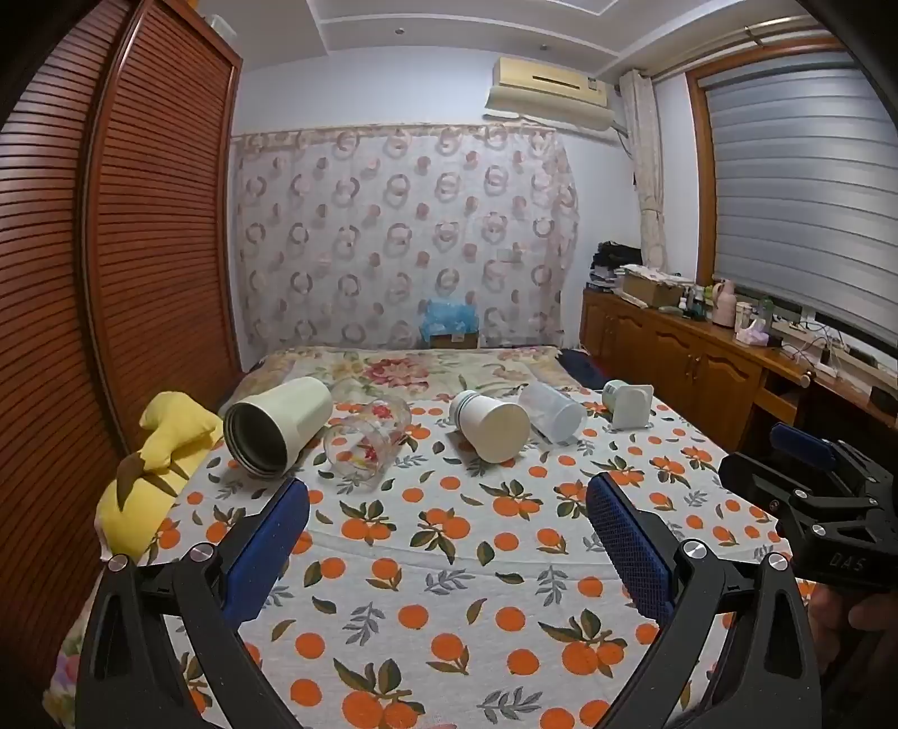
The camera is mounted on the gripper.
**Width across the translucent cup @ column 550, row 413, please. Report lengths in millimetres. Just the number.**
56

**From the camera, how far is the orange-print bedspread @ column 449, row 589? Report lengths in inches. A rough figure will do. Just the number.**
9

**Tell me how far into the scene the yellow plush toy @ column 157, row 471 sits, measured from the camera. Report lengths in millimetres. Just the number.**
411

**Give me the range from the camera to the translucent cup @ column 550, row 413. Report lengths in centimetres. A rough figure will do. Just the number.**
40

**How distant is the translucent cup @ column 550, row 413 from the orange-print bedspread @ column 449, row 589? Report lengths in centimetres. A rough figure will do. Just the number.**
24

